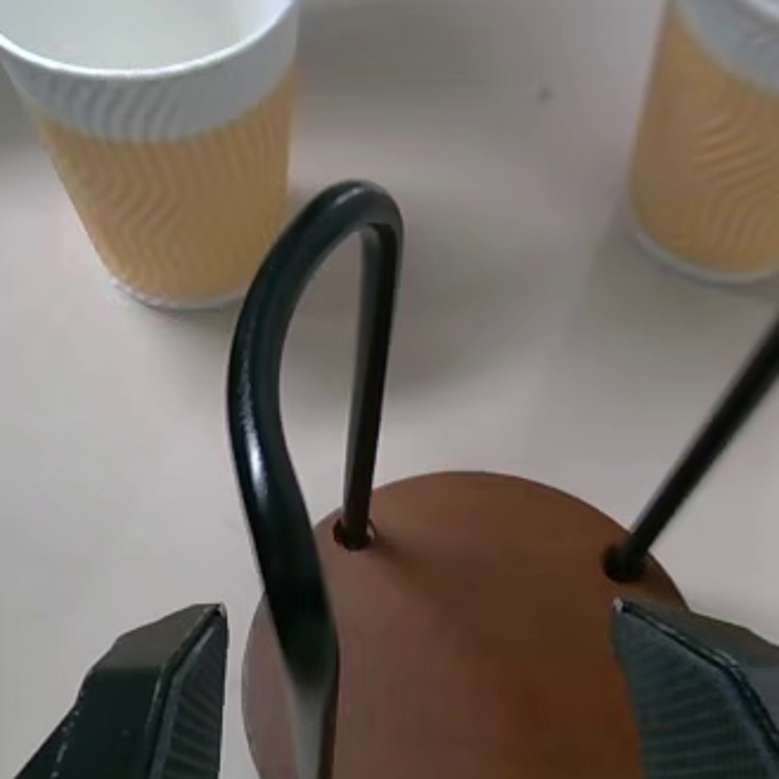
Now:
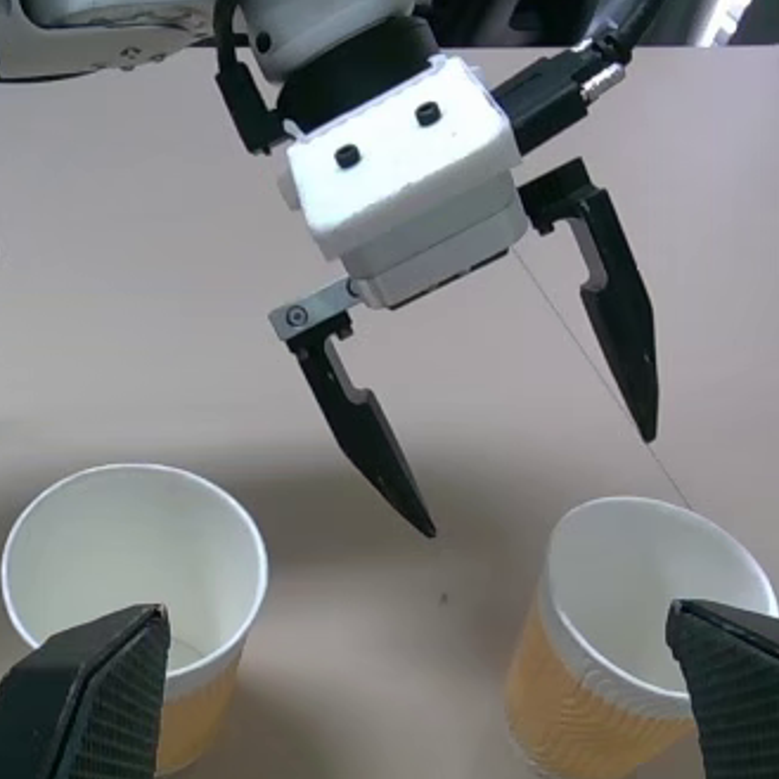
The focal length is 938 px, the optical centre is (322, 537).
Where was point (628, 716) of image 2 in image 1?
out of view
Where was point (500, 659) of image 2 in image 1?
[619, 150]
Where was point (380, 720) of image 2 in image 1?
[473, 227]
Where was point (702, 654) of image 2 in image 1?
on the gripper
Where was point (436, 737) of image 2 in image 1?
[545, 239]
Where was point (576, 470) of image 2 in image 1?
out of view
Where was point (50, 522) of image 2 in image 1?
out of view
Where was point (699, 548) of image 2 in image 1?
out of view
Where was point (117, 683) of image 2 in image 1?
on the gripper
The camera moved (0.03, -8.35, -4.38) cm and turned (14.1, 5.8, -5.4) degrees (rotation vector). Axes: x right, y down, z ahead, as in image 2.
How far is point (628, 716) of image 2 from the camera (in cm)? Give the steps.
Match in image 1: out of view, so can't triangulate
Depth: about 27.6 cm
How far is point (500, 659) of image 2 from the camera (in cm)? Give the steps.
Match in image 1: (619, 150)
Lens distortion: small
With the camera's turn undone = (619, 150) rotated by (-14.1, -5.8, 5.4) degrees = (524, 428)
Disparity in y = 428 - 659 = -231 px
Pixels from centre = 428 - 537 = -109 px
Depth = (focal length * move down - pixels from centre * move ahead) / disparity = (938 * (-8.35) - (-109) * (-4.38)) / (-231) = (-7832.3 - 477.42) / (-231) = -8309.72 / (-231) = 36.0 cm
